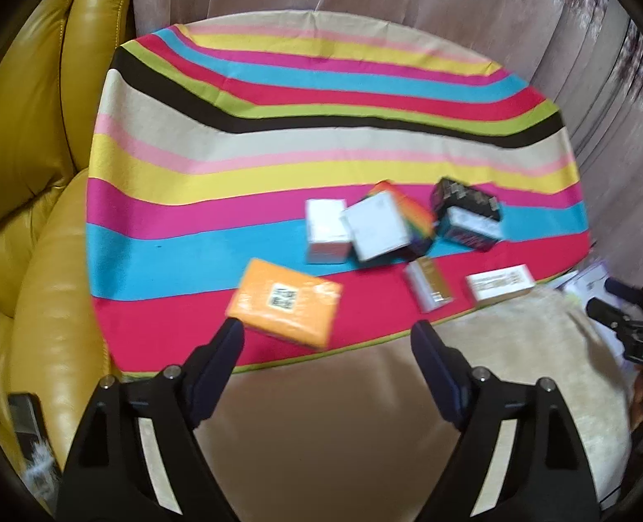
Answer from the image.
Query: From where the camera is, is the point at x=280, y=107 the more distant one compared to the point at x=401, y=260?
(1) Yes (2) No
Result: (1)
Query: From where the camera is, is the point at x=400, y=71 the more distant one compared to the point at x=128, y=173?
(1) No (2) Yes
Result: (2)
Query: From where the camera is, is the point at x=206, y=99 the more distant one compared to the point at x=495, y=313?
(1) Yes (2) No
Result: (1)
Query: Depth of the point at x=272, y=215 from the viewer?
(1) 250 mm (2) 143 mm
Result: (1)
Query: Distance from the point at x=206, y=99 to the point at x=495, y=313?
(1) 275 mm (2) 436 mm
Result: (2)
Query: I need the actual distance from the point at x=272, y=215 to the point at x=128, y=173, not the on-screen one.
(1) 246 mm (2) 167 mm
Result: (2)
